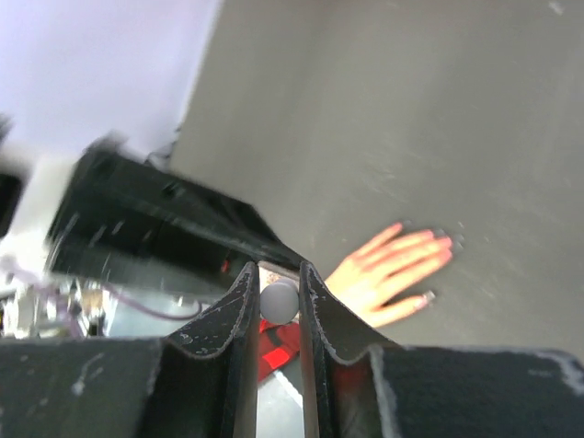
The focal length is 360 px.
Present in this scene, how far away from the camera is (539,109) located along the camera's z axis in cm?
32.9

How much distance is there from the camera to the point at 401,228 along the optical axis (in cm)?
40.9

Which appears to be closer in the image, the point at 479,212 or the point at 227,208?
the point at 227,208

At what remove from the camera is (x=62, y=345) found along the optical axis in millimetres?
34

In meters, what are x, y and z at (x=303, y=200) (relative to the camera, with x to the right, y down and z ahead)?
(0.017, -0.026, 0.506)

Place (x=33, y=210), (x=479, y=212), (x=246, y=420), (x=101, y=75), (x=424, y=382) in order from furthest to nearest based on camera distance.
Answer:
(x=101, y=75) → (x=479, y=212) → (x=33, y=210) → (x=246, y=420) → (x=424, y=382)

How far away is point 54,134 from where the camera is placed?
2.076 ft

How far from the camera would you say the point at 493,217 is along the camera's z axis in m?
0.35

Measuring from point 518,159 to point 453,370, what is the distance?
372 millimetres

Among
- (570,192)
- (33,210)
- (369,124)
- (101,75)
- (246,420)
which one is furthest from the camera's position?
(101,75)

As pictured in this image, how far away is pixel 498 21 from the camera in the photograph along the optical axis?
352mm

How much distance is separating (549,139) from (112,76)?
67.1 centimetres

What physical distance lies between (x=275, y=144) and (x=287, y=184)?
0.07 metres

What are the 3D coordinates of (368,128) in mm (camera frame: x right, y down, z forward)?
(94, -111, 443)

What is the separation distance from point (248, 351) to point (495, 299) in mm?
349

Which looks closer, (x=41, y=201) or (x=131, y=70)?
(x=41, y=201)

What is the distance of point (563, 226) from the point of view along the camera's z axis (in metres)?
0.32

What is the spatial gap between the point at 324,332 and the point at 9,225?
17.7cm

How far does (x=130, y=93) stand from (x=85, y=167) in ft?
1.92

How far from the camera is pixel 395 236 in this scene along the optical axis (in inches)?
16.23

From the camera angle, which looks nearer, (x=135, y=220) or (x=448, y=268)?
(x=135, y=220)

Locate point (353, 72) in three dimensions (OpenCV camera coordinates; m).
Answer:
(0.078, -0.187, 0.458)

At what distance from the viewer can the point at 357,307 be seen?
1.340ft
